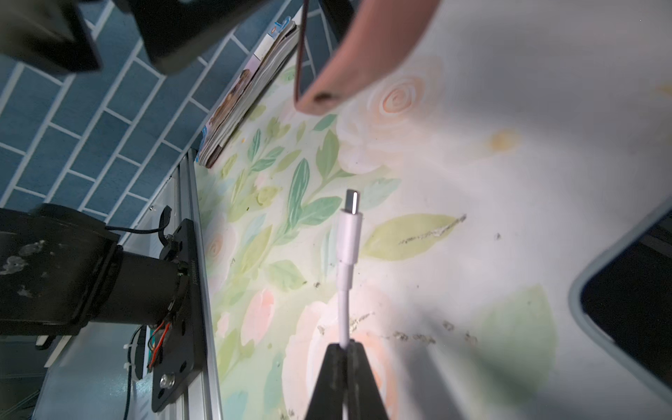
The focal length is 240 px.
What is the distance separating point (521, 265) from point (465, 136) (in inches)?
2.84

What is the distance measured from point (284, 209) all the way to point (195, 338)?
134mm

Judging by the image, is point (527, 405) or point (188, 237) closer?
point (527, 405)

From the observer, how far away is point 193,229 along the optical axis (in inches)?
12.35

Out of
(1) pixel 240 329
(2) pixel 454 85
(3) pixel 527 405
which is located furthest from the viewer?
(1) pixel 240 329

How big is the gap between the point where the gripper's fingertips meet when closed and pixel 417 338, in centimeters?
4.2

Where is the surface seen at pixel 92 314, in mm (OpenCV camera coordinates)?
(-212, 77, 201)

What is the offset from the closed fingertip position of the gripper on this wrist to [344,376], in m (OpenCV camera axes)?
(0.001, -0.001, -0.016)

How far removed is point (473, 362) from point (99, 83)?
56.4 centimetres

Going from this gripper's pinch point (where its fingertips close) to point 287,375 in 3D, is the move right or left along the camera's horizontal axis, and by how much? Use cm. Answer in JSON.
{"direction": "left", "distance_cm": 3.4}

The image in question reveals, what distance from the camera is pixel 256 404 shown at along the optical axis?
15.8 centimetres

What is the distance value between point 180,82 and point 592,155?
21.04 inches

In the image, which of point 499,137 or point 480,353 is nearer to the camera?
point 480,353

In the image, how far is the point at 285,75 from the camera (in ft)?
1.057

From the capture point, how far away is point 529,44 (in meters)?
0.133

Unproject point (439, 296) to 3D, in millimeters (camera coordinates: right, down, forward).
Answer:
(49, 36, 115)

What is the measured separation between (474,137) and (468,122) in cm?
1.2

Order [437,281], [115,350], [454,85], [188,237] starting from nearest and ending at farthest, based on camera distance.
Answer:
[437,281] → [454,85] → [188,237] → [115,350]

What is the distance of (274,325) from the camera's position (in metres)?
0.173

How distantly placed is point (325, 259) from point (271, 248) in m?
0.064

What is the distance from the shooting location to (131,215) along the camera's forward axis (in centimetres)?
49.1

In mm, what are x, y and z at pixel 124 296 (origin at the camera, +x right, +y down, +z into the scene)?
(-194, 66, 213)

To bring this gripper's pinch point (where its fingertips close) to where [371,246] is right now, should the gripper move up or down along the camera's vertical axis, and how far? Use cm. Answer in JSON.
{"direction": "up", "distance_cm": 3.4}

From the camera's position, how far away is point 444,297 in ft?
0.373

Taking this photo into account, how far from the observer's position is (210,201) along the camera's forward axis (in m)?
0.322

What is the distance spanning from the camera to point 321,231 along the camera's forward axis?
17.8 cm
